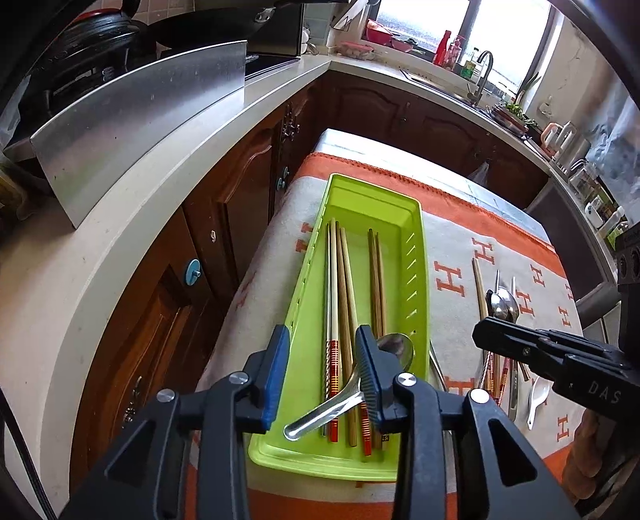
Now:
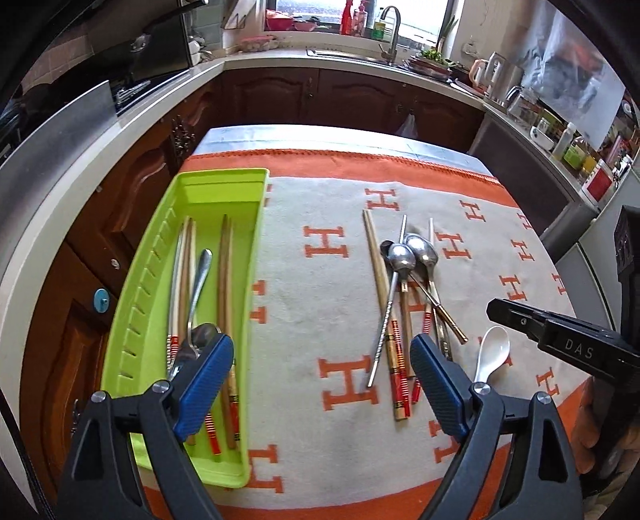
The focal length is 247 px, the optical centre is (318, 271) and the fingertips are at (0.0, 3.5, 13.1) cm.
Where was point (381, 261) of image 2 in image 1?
[485, 306]
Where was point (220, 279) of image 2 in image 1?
[375, 293]
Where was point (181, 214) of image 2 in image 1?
[327, 214]
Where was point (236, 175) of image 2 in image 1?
[384, 194]
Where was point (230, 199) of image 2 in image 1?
[374, 215]
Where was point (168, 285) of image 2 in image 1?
[320, 285]
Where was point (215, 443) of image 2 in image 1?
[367, 445]
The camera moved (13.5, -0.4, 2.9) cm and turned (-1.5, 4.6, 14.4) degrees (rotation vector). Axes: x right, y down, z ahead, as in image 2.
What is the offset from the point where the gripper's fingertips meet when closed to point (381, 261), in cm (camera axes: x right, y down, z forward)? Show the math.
Same point in image 1: (485, 306)
Lens distortion: too large to triangulate
Estimated depth ≈ 25.6 cm
Right of the camera ≈ 6.7 cm
Down from the camera ≈ -1.1 cm
From the fingertips = (right, down, depth) - fingertips = (6.7, -1.1, 25.6) - (0.0, 3.5, 13.1) = (6.7, -4.6, 12.5) cm
Is that point where the fingertips would close? no
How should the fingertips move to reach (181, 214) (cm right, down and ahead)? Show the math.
Same point in image 1: (327, 214)
Lens distortion: too large to triangulate
Estimated depth ≈ 26.0 cm
Right of the camera ≈ -16.6 cm
Down from the camera ≈ -7.0 cm
From the fingertips = (right, down, depth) - fingertips = (-16.6, -7.0, 26.0) - (0.0, 3.5, 13.1) = (-16.6, -10.5, 12.9) cm
Is that point where the fingertips would close? no
